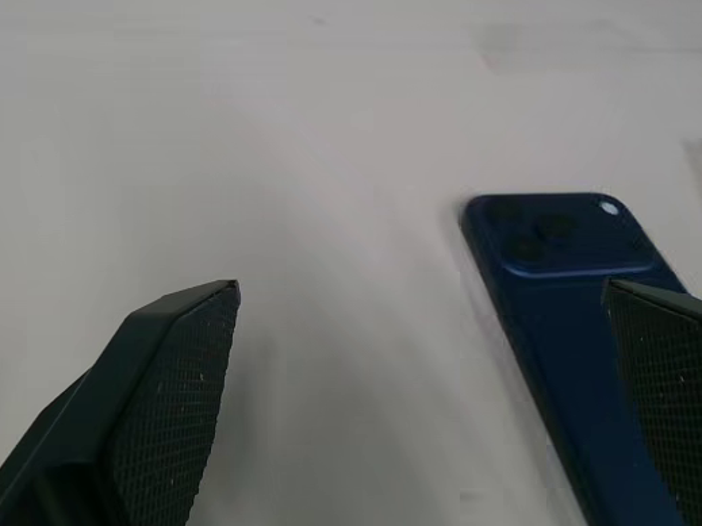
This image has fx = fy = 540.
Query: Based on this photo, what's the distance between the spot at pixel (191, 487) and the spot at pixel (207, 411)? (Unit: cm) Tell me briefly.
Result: 1.2 cm
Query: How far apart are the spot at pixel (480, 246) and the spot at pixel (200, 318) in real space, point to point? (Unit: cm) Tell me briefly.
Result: Best guess: 12.5 cm.
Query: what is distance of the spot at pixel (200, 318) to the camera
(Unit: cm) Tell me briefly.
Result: I'd estimate 8.3 cm.
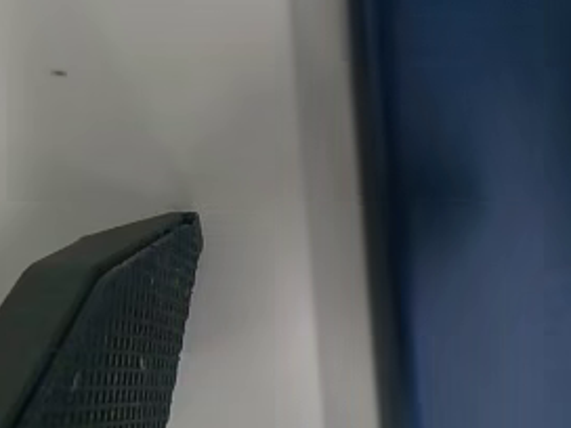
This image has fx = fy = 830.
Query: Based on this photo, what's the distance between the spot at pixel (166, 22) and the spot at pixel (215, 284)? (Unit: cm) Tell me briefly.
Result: 3.4 cm
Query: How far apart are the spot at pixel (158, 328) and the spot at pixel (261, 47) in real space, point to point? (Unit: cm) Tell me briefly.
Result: Best guess: 4.2 cm.
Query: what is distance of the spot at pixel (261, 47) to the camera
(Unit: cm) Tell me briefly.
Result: I'd estimate 11.1 cm.
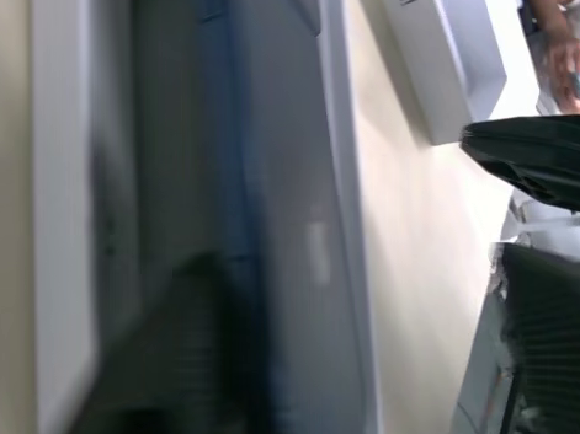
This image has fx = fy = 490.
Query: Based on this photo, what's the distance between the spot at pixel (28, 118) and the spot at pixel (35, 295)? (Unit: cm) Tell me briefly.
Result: 3.6 cm
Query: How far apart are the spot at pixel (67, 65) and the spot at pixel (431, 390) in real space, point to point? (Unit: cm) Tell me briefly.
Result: Best guess: 21.5 cm.
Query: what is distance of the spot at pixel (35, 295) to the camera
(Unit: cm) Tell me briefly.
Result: I'd estimate 10.0 cm.
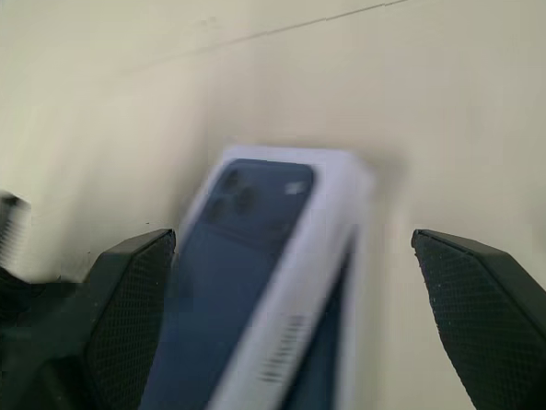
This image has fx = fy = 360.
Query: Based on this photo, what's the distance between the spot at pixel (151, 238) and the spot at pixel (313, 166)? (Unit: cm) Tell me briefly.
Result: 9.5 cm
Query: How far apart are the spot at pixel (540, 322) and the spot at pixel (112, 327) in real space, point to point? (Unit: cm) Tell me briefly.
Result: Best guess: 7.2 cm.
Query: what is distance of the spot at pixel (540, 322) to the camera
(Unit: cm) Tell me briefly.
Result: I'd estimate 6.0 cm.
